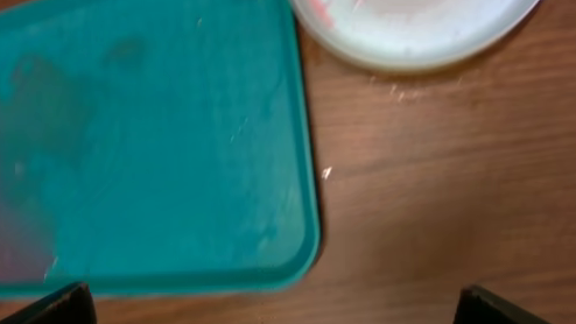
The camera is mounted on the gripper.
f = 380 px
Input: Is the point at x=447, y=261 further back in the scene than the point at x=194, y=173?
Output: no
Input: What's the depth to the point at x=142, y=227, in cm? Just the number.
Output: 34.9
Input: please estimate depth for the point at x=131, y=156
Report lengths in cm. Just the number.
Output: 35.4
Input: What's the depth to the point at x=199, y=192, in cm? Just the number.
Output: 33.4
